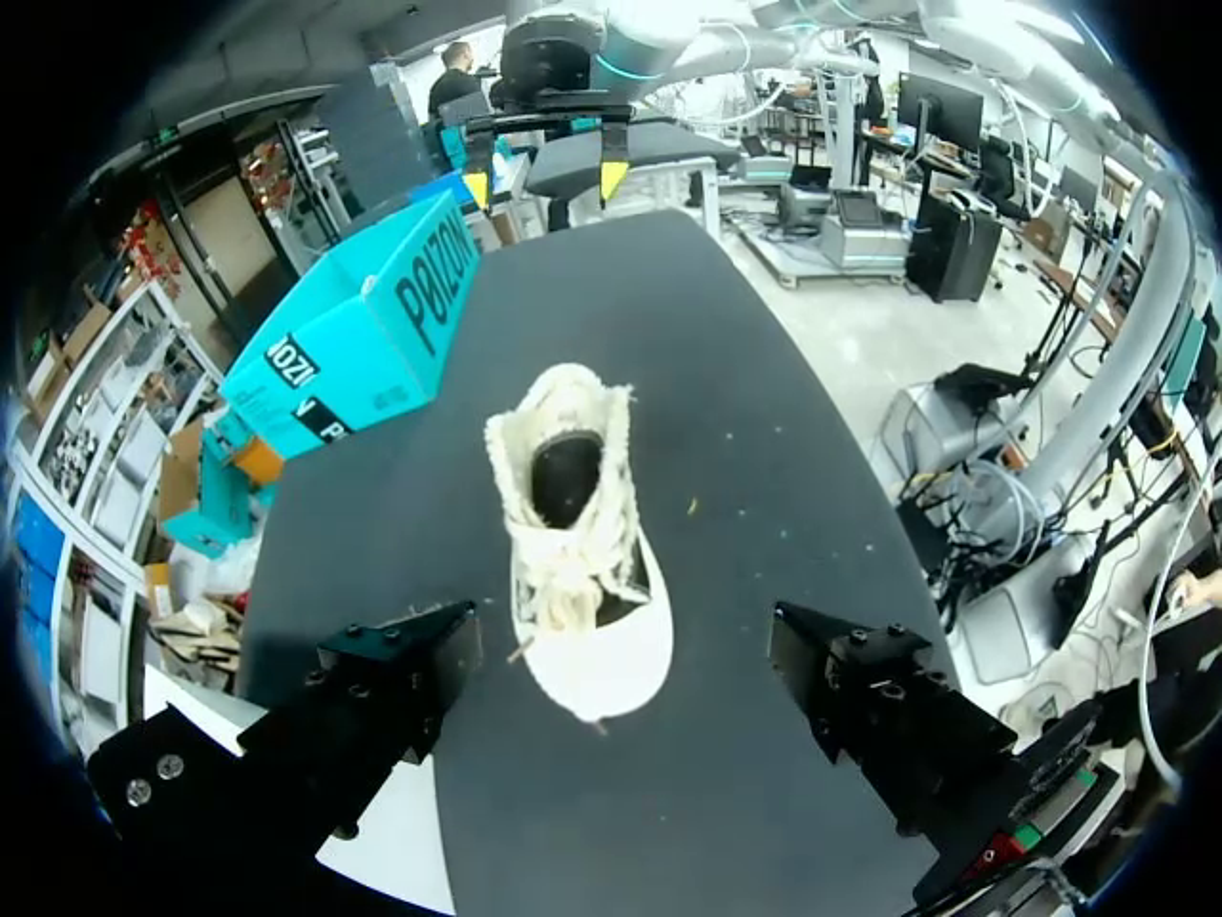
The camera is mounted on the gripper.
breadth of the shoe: 0.071 m
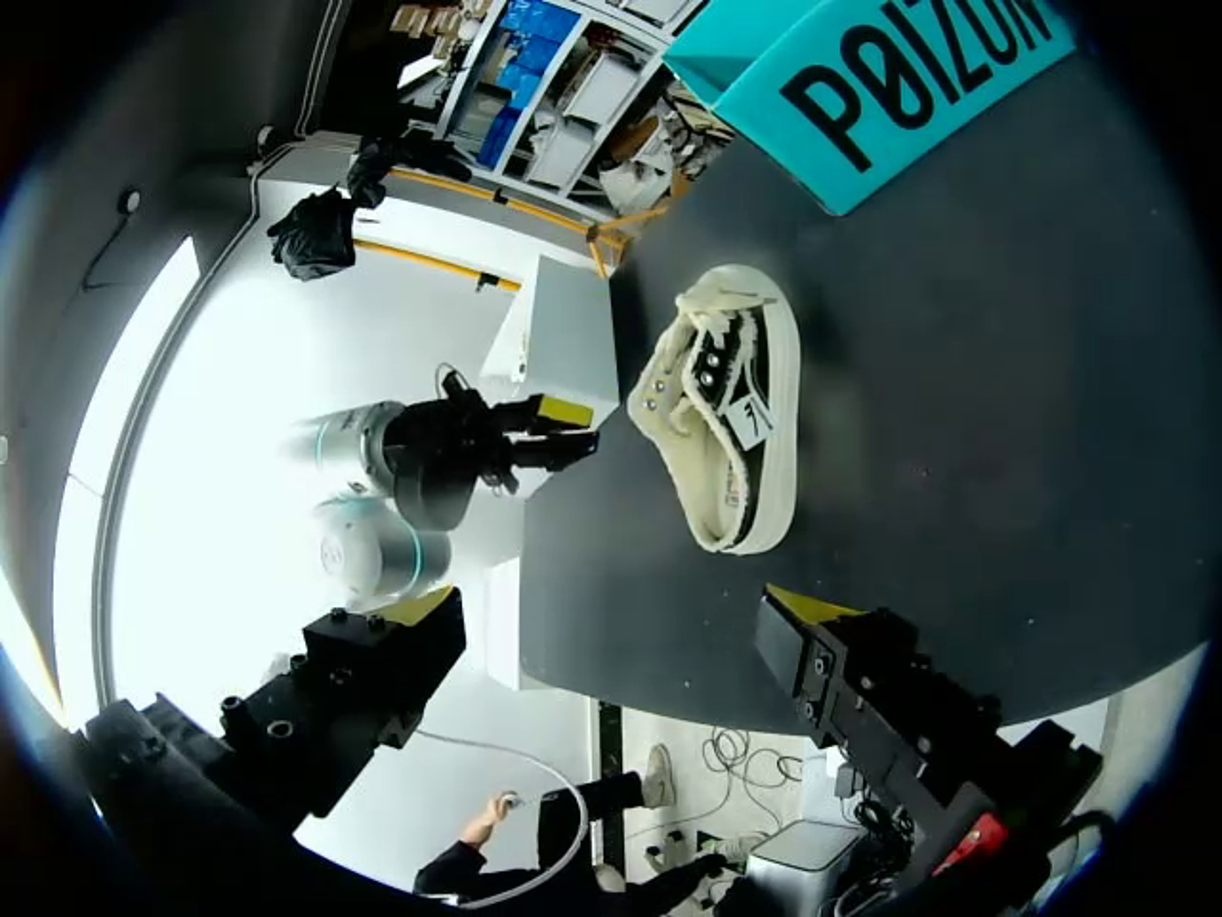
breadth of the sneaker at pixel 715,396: 0.135 m
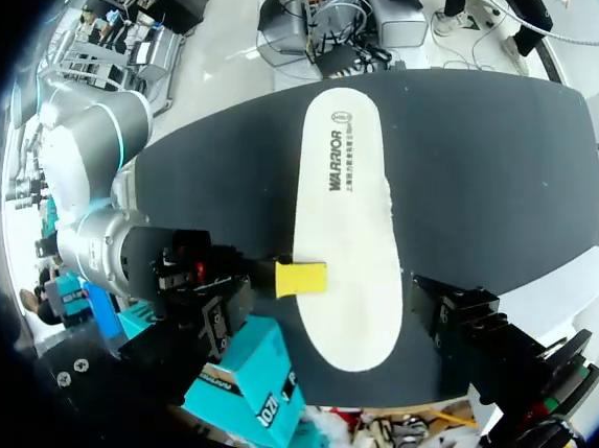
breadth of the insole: 0.075 m
